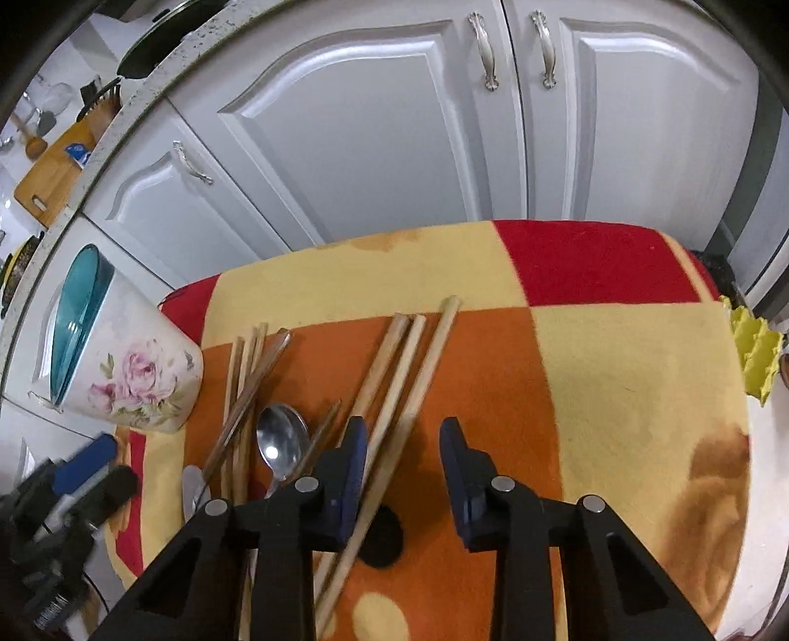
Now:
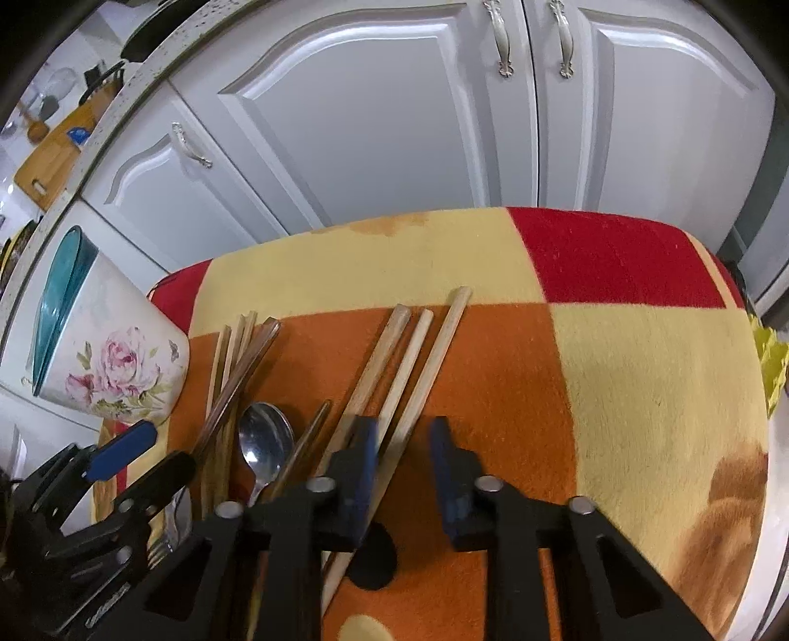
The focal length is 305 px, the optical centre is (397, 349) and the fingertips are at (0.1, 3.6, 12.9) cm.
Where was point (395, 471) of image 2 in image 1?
[397, 465]
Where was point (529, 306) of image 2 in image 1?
[513, 310]
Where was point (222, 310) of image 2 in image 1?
[233, 322]
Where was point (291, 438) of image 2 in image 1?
[307, 435]
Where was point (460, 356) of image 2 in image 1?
[452, 358]
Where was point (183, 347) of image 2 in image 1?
[197, 357]
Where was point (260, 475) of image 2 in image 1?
[277, 469]
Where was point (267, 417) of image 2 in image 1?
[284, 417]
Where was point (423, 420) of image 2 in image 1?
[421, 419]
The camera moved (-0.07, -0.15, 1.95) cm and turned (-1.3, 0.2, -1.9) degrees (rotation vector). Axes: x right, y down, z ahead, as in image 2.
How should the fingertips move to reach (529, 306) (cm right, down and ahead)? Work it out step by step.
Match in image 1: (513, 310)
Lens distortion: too large to triangulate
Depth by eye ≈ 13.5 cm
Right of the camera ≈ 6.3 cm
Down from the camera ≈ -2.1 cm
Offset = (right, down, depth) - fingertips = (6.3, -2.1, 13.5) - (0.1, 3.6, 12.9) = (6.2, -5.7, 0.6) cm
Between the fingers? no
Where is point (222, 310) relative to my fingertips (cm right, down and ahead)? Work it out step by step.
Match in image 1: (233, 322)
Lens distortion: too large to triangulate
Depth by eye ≈ 20.7 cm
Right of the camera ≈ -13.6 cm
Down from the camera ≈ -3.1 cm
Offset = (right, down, depth) - fingertips = (-13.6, -3.1, 20.7) - (0.1, 3.6, 12.9) = (-13.7, -6.7, 7.8) cm
Between the fingers? no
